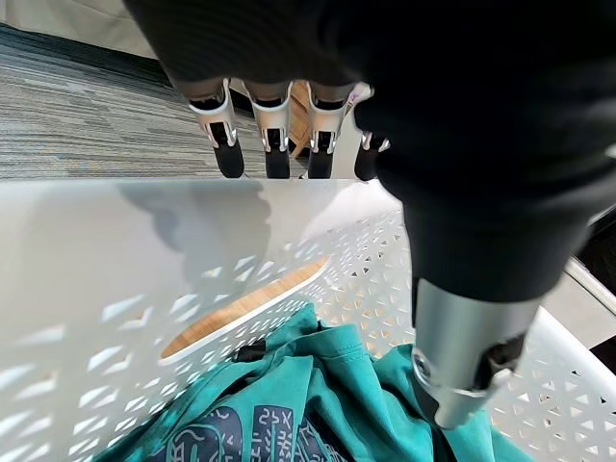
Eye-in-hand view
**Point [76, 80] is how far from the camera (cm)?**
Approximately 105.9 centimeters.

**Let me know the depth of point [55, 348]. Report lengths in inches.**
Approximately 2.5 inches.

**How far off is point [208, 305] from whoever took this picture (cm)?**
Approximately 11.2 centimeters.

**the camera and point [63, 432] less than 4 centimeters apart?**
No.

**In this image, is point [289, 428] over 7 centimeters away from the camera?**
Yes.

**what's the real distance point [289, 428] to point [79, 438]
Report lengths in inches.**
Approximately 3.2 inches.

